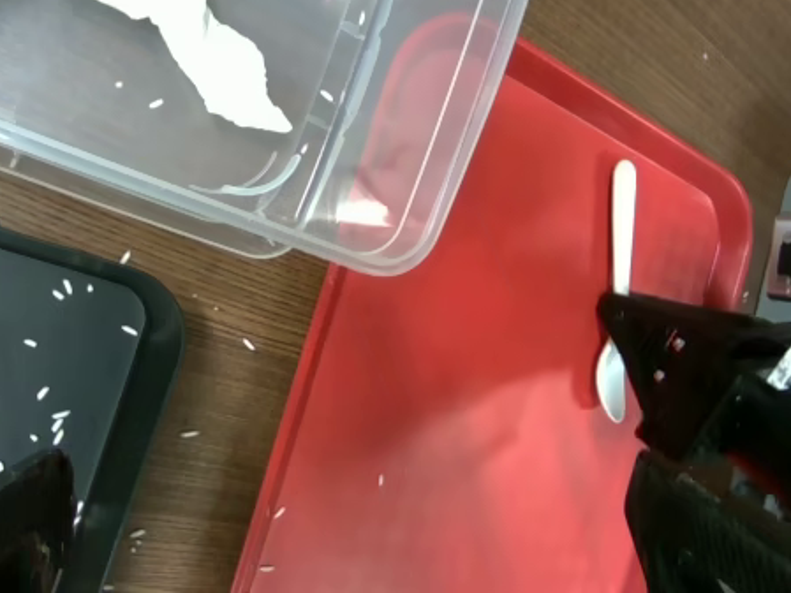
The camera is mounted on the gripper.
What's the planar correction from the current tool axis to the red tray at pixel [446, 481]? Answer in cm. Number only. Positive means right and down.
[5, 17]
What lateral offset separates the white plastic spoon from the gripper's fingertips? Answer in cm. Number only. Positive means right.
16
Along the approach direction, how far is the white plastic spoon past the fingertips? Answer in cm. Number only.
23
what's the forward distance to the red tray from the fingertips along the gripper's axis
Answer in cm. Number only.
16
